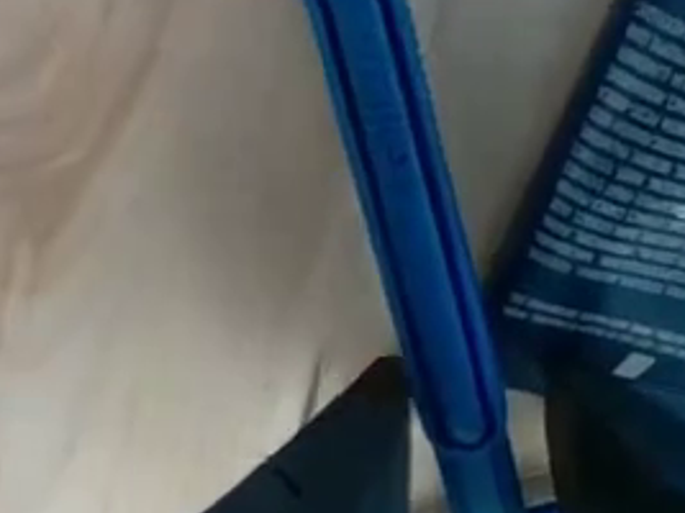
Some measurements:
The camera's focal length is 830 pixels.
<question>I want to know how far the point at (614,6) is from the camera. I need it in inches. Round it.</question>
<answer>Roughly 3 in.</answer>
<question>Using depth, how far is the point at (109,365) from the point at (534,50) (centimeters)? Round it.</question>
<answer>Roughly 7 cm.</answer>
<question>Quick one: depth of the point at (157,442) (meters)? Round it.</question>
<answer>Roughly 0.11 m.</answer>
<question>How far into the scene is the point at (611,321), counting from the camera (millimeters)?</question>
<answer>Roughly 92 mm.</answer>
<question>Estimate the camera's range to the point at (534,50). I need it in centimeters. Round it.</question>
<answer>Roughly 9 cm.</answer>
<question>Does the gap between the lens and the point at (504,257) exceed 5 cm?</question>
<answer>Yes.</answer>
